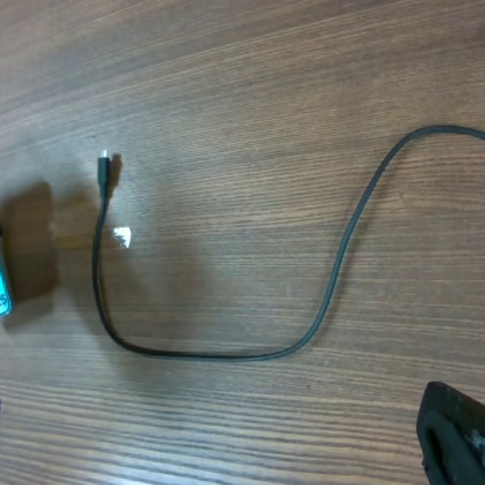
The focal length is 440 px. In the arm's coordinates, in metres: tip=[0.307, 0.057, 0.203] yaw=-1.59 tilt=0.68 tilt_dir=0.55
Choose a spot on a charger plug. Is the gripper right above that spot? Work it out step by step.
Charger plug: at (105, 165)
Going straight down, the gripper lands at: (340, 333)
Error right in the picture ≈ -0.193 m
Error up in the picture ≈ 0.139 m
Picture right, in the arm's axes = (cos(yaw), sin(yaw)) = (cos(-1.59), sin(-1.59)) = (-0.019, -1.000)
Picture up, in the arm's axes = (-sin(yaw), cos(yaw)) = (1.000, -0.019)
Move = error right × picture right + error up × picture up = -0.193 × (-0.019, -1.000) + 0.139 × (1.000, -0.019) = (0.143, 0.190) m
New position = tip + move = (0.307, 0.057) + (0.143, 0.190) = (0.450, 0.247) m
Length of the move = √(0.143² + 0.190²) = 0.238 m
Lined up (within 0.02 m)? 0.238 ≥ 0.02, so no
